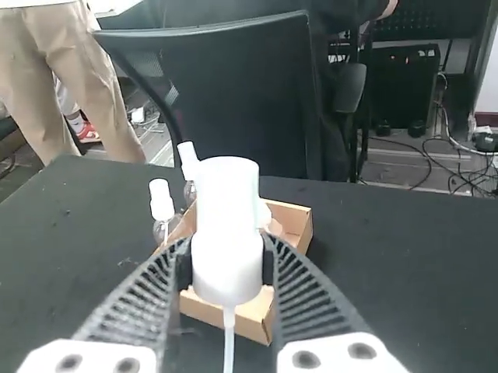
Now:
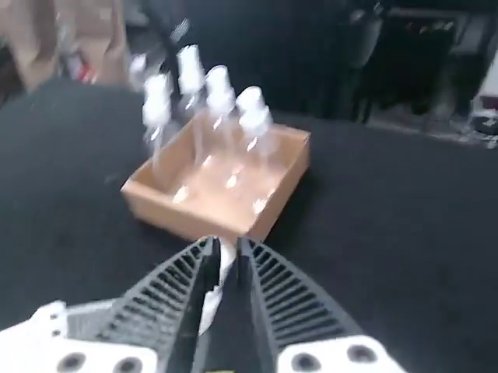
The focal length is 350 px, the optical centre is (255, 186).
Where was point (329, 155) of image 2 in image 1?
[331, 219]
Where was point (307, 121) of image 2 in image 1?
[307, 185]
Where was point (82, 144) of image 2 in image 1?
[95, 225]
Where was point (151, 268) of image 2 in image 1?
hidden
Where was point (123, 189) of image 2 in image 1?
hidden
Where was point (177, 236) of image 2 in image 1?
[191, 317]
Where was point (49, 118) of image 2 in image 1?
[62, 199]
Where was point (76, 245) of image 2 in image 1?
hidden
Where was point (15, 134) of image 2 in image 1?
[32, 218]
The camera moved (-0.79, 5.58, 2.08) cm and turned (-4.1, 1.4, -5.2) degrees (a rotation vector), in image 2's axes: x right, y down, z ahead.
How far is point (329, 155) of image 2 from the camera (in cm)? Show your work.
Match in image 1: (331, 219)
Lens distortion: small
Corrected for the turn = (331, 219) rotated by (4.1, -1.4, 5.2) degrees = (320, 200)
Disparity in y = 200 - 155 = 45 px
Pixels from centre = 200 - 186 = 14 px
Depth = (focal length * move down - pixels from centre * move ahead) / disparity = (350 * 5.58 - 14 * 2.08) / 45 = (1953 - 29.12) / 45 = 1923.88 / 45 = 42.8 cm
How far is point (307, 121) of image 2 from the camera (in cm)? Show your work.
Match in image 1: (307, 185)
Lens distortion: small
Corrected for the turn = (307, 185) rotated by (4.1, -1.4, 5.2) degrees = (299, 164)
Disparity in y = 164 - 121 = 43 px
Pixels from centre = 164 - 186 = -22 px
Depth = (focal length * move down - pixels from centre * move ahead) / disparity = (350 * 5.58 - (-22) * 2.08) / 43 = (1953 - (-45.76)) / 43 = 1998.76 / 43 = 46.5 cm
